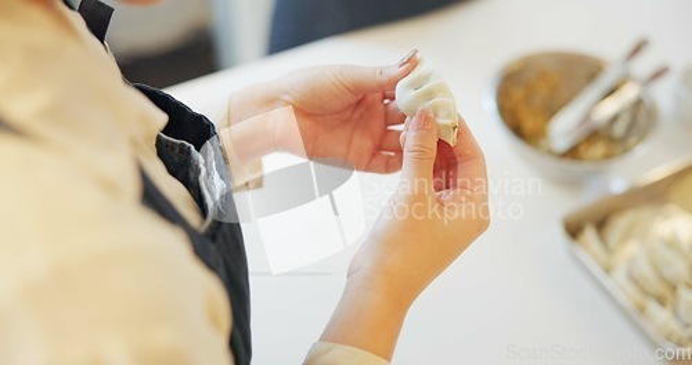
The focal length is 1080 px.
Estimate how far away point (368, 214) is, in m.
0.83
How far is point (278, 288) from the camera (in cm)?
86.5
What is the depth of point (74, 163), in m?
0.58
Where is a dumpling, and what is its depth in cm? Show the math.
Pixel: (429, 97)
Edge pixels: (411, 71), (456, 143)
Apparent span = √((456 − 411)² + (143 − 71)²) = 85 px
Real span ≈ 6.3 cm
Distance from the camera = focal length × real span / apparent span = 1080 × 6.3 / 85 = 80.0 cm
